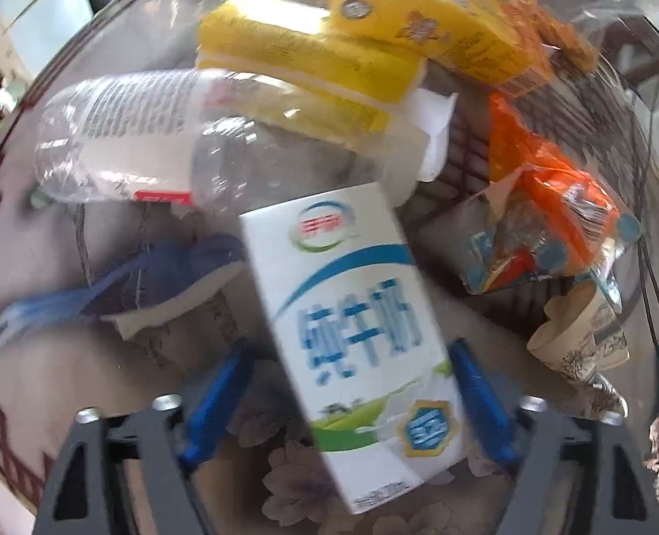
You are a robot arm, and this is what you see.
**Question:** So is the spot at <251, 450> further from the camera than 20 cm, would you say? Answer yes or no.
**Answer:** no

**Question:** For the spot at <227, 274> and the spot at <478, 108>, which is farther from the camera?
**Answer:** the spot at <478, 108>

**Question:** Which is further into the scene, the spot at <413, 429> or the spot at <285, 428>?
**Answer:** the spot at <285, 428>

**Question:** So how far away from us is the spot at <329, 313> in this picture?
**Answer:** approx. 9 cm

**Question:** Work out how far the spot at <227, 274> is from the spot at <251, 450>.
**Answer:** approx. 8 cm

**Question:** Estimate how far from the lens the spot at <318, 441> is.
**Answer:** approx. 8 cm

